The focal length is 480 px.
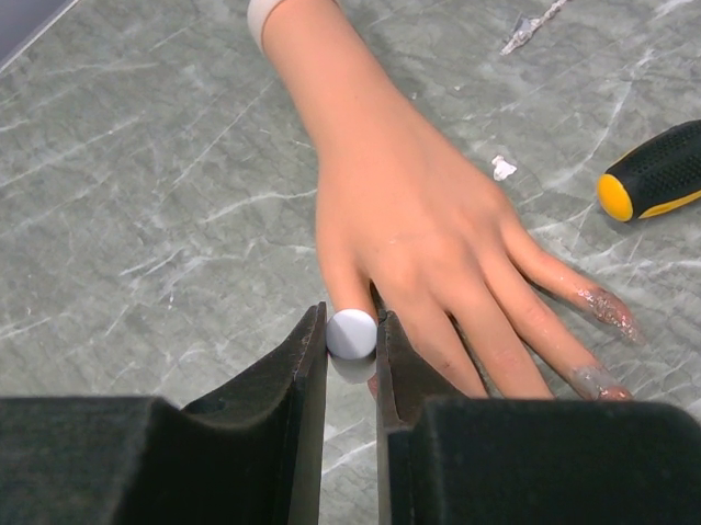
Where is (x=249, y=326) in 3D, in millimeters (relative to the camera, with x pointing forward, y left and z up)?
(239, 50, -32)

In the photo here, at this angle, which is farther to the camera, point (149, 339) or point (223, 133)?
point (223, 133)

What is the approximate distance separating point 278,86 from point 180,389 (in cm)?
17.5

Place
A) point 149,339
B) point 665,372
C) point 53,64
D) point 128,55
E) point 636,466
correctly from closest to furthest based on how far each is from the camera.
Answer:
point 636,466 < point 665,372 < point 149,339 < point 128,55 < point 53,64

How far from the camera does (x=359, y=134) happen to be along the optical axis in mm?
207

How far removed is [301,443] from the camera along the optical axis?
0.292ft

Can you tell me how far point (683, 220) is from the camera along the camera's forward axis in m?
0.192

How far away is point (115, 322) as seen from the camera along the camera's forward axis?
0.263 meters

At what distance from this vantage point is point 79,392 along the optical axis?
0.258 m

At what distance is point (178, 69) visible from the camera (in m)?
0.306

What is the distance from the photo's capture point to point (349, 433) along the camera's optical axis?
8.24 inches

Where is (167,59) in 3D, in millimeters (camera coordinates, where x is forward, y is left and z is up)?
(312, 118, 131)

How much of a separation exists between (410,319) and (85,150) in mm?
246

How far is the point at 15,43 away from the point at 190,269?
0.301 meters

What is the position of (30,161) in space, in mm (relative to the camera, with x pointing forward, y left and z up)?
(322, 212, 67)

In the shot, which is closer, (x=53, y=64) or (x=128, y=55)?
(x=128, y=55)

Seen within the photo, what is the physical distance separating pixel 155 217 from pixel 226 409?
0.750 ft

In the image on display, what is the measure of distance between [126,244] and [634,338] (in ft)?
0.848

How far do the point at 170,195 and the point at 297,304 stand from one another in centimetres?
10.6

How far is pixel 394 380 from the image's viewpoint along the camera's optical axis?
8.8cm

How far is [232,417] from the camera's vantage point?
6.8 cm

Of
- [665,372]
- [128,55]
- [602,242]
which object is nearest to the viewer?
[665,372]

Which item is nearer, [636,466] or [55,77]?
[636,466]
